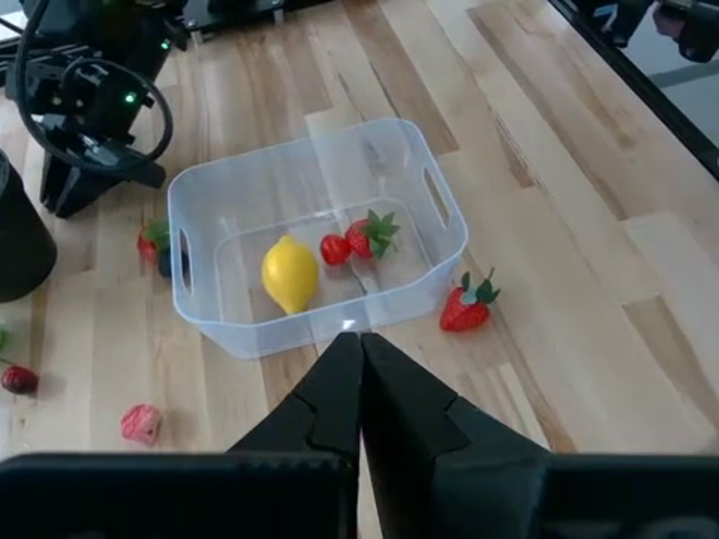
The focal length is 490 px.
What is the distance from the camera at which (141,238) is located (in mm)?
400

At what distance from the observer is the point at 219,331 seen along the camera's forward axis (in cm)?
32.1

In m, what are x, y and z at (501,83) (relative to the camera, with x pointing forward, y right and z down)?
(0.505, 0.142, -0.189)

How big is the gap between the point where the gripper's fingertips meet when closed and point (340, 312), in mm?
224

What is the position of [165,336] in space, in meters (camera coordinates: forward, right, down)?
(0.373, -0.154, 0.053)

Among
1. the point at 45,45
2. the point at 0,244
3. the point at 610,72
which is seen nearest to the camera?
the point at 0,244

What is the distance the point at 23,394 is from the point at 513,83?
525 millimetres

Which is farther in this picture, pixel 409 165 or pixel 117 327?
pixel 409 165

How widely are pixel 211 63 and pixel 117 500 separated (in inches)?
24.04

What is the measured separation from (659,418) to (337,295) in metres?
0.230

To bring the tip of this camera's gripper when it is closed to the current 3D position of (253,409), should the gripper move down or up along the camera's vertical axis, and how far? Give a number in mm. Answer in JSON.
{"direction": "down", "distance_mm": 79}

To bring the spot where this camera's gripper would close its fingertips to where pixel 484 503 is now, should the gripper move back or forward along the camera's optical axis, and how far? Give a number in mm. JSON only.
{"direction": "back", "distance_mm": 63}

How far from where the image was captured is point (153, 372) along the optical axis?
0.357 m

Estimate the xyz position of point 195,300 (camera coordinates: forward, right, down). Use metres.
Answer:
(0.370, -0.128, 0.024)

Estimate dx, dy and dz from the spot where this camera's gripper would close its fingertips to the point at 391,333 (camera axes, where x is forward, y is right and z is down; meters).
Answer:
(0.255, 0.021, 0.027)

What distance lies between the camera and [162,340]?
1.215ft

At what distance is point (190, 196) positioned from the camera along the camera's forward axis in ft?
1.330

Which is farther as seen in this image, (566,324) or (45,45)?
(45,45)

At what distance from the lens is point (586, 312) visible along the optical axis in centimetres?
36.3

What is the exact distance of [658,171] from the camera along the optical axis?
429mm

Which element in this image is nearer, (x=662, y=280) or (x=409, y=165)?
(x=662, y=280)

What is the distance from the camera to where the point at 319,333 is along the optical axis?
35.5cm

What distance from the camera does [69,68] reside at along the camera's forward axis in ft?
1.242

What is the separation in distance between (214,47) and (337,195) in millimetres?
295

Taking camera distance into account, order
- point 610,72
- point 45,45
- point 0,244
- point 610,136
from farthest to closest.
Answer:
point 610,72
point 610,136
point 45,45
point 0,244

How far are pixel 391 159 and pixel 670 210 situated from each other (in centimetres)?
23.2

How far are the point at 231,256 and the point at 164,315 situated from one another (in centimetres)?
7.4
